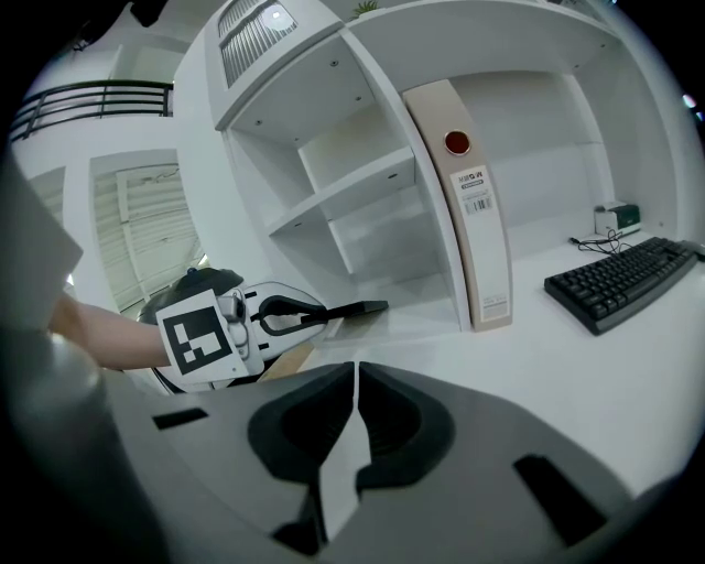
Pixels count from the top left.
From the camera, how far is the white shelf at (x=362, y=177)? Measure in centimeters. Roughly 18.6 centimeters from the viewpoint.
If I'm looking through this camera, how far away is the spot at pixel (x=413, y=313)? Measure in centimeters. Looks like 30.4 centimeters.
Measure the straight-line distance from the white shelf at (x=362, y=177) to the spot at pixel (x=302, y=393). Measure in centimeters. Roughly 21.8 centimeters.
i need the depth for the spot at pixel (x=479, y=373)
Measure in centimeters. The depth is 15.0 centimeters.
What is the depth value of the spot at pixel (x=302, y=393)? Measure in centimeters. Around 6.4 centimeters.
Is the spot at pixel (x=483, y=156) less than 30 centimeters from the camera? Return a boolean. True
